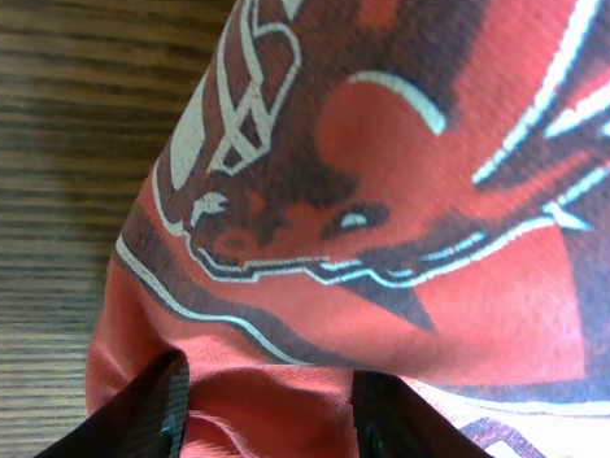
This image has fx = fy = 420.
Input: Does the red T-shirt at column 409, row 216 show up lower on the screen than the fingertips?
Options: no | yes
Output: no
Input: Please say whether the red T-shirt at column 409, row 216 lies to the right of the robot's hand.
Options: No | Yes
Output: Yes
